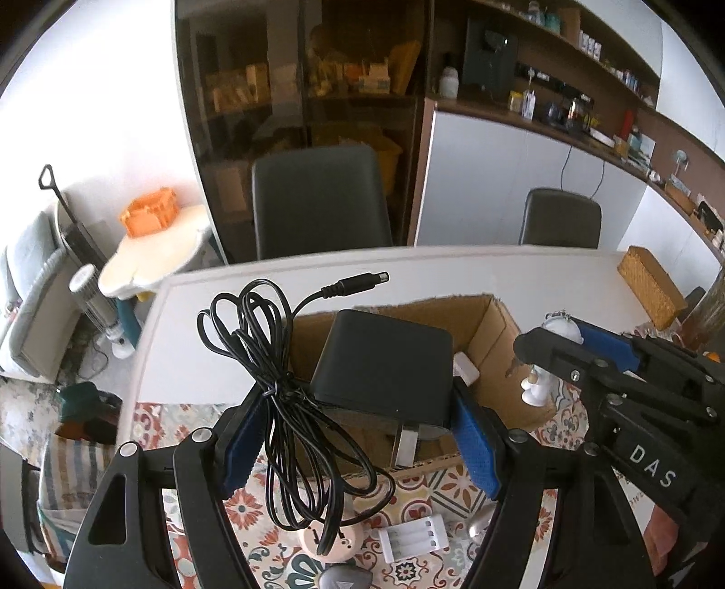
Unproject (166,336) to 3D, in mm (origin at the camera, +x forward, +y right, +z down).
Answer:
(413, -347, 52)

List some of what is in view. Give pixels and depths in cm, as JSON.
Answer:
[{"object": "power adapter", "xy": [385, 367], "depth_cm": 9.3}]

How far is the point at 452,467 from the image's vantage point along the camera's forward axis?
11.60 inches

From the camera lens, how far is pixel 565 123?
0.85 m

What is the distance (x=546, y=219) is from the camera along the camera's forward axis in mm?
582

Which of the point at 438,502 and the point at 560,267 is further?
the point at 560,267

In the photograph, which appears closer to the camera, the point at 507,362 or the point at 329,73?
the point at 507,362

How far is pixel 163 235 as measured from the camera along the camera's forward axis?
1055 mm

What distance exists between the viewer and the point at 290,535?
9.33 inches

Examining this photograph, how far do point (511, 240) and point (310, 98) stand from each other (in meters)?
1.05

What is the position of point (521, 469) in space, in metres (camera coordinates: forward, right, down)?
(0.056, 0.043, 0.043)

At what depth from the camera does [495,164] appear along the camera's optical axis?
85.4 centimetres

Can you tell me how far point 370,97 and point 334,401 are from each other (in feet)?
3.48

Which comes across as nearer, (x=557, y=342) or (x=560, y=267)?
(x=557, y=342)

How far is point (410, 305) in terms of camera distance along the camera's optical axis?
0.879 ft

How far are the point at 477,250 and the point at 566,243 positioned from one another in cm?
34.4

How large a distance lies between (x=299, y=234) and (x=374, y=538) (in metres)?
0.76

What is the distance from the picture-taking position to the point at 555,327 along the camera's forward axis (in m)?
0.11
